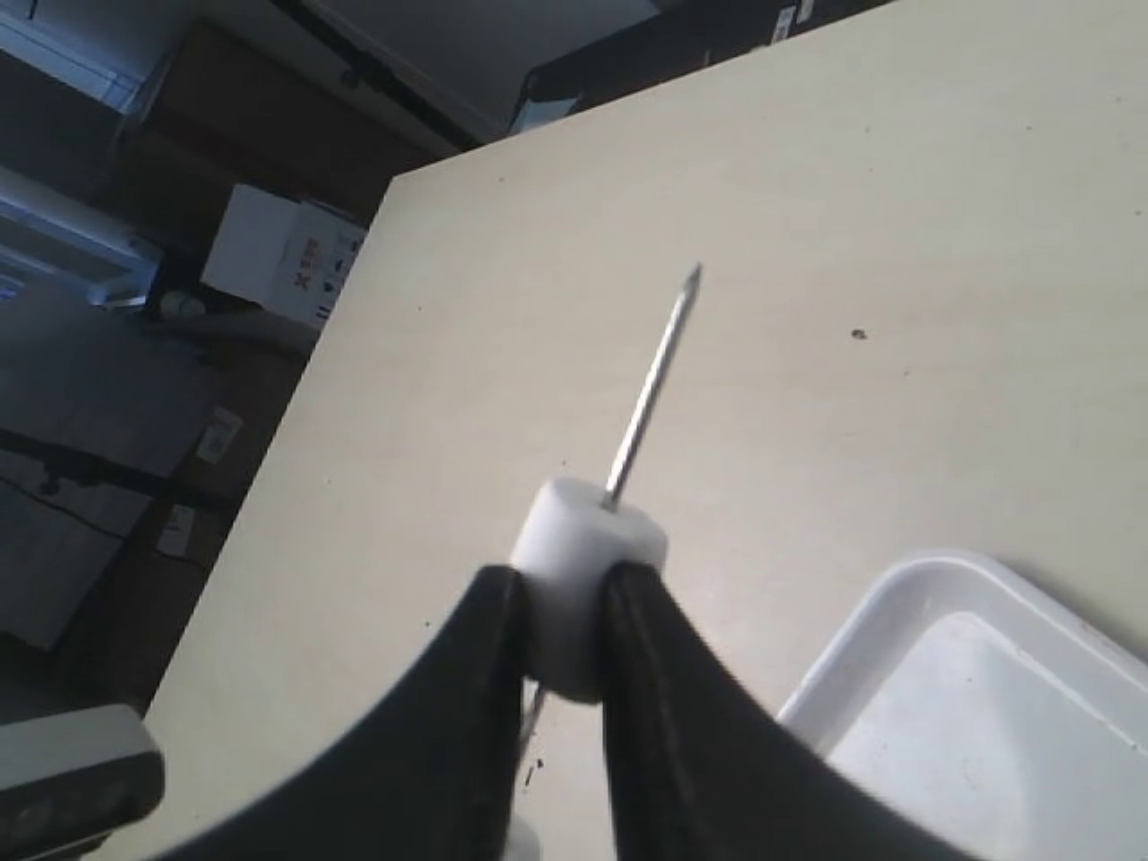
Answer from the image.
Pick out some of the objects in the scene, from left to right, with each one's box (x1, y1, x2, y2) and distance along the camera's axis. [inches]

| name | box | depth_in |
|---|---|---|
| white box | [201, 185, 366, 330] | 62.9 |
| white plastic tray | [780, 551, 1148, 861] | 10.7 |

